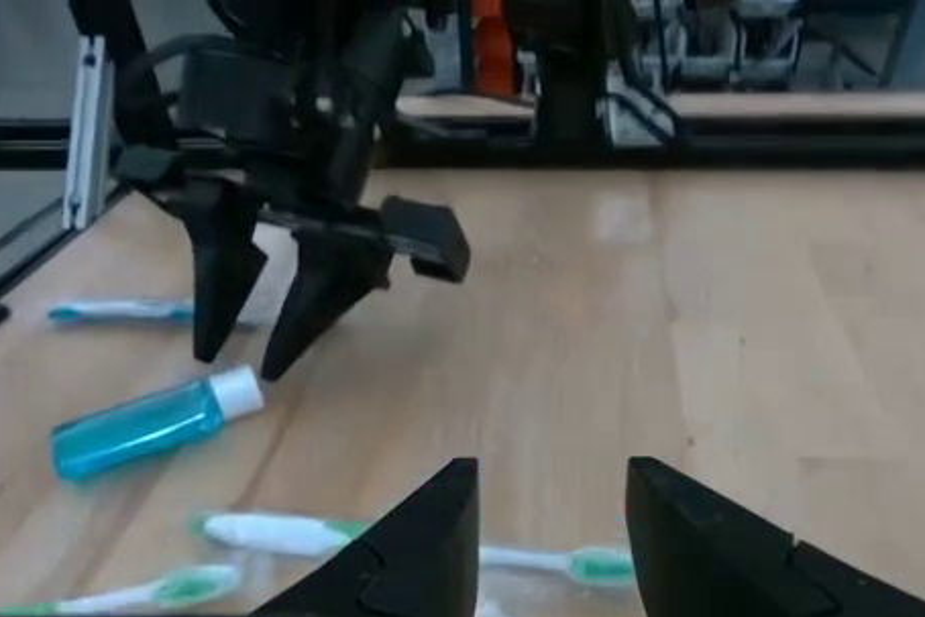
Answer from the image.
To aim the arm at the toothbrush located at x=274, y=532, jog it 95mm left and 95mm down.
